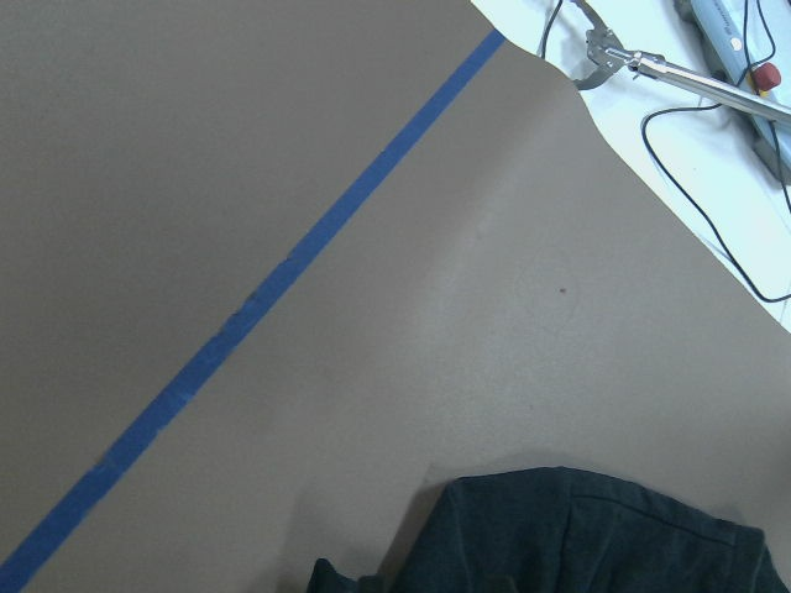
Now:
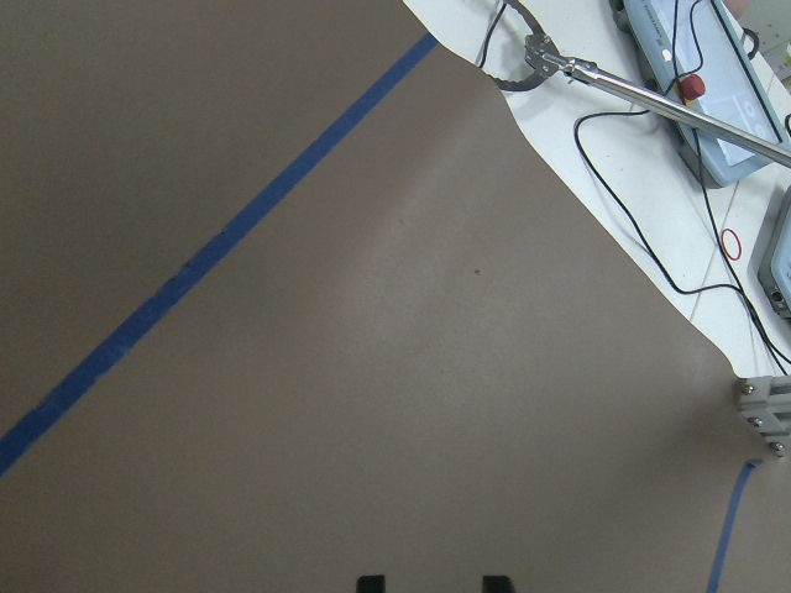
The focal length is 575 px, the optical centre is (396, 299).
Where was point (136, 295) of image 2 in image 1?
[198, 335]
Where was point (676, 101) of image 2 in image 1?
[751, 93]
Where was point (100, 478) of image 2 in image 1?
[165, 547]
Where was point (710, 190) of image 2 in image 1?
[789, 187]
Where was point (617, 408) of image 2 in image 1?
[723, 438]
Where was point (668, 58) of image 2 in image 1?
[738, 47]
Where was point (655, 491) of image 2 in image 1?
[770, 531]
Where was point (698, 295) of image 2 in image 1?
[784, 304]
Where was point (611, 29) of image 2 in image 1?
[672, 18]
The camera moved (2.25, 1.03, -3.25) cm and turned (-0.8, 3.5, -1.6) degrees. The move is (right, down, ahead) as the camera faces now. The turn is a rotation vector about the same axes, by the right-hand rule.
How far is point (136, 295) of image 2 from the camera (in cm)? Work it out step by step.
Same point in image 1: (198, 335)
Lens distortion: small
With the camera's turn undone = (198, 335) rotated by (0.8, -3.5, 1.6) degrees = (157, 322)
Shift in y = 322 − 295 = 27 px
Pixels from centre = 322 − 299 = 23 px
Depth = (focal length × move down − pixels from centre × move ahead) / shift = (575 × 1.03 − 23 × (-3.25)) / 27 = (592.25 − (-74.75)) / 27 = 667 / 27 = 24.7 cm
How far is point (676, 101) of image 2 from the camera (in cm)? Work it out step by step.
Same point in image 1: (751, 93)
Lens distortion: small
With the camera's turn undone = (751, 93) rotated by (0.8, -3.5, 1.6) degrees = (711, 101)
Shift in x = 711 − 676 = 35 px
Pixels from centre = 711 − 396 = 315 px
Depth = (focal length × move right − pixels from centre × move ahead) / shift = (575 × 2.25 − 315 × (-3.25)) / 35 = (1293.75 − (-1023.75)) / 35 = 2317.5 / 35 = 66.2 cm
